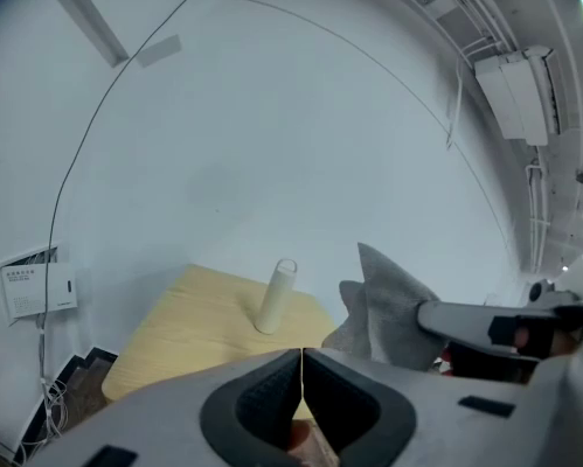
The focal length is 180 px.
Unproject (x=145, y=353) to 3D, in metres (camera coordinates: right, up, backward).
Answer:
(-0.259, -0.197, -0.212)

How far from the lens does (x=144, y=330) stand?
0.257 metres

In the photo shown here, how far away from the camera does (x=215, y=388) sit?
0.047m

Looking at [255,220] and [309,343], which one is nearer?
[309,343]

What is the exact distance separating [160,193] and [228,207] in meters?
0.280

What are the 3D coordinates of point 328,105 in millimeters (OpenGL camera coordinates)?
(168, 608, -745)

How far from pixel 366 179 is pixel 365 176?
0.014m

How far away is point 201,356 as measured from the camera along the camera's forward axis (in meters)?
0.262

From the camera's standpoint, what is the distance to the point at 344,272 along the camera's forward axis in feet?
2.888

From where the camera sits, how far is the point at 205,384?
4.9 centimetres

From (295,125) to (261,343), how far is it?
32.15 inches

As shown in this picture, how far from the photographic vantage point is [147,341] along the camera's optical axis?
0.238 meters

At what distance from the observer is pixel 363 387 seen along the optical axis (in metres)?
0.049

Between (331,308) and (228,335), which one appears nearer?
(228,335)

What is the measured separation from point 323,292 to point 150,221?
2.801 feet

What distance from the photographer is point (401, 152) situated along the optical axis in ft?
2.904

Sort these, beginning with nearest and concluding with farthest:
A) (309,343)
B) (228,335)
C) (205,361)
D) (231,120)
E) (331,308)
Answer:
(205,361), (228,335), (309,343), (231,120), (331,308)

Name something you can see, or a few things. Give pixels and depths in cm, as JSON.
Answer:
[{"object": "tall white drink container", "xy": [276, 294], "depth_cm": 40.8}, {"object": "grey cloth", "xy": [390, 311], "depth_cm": 13.3}]
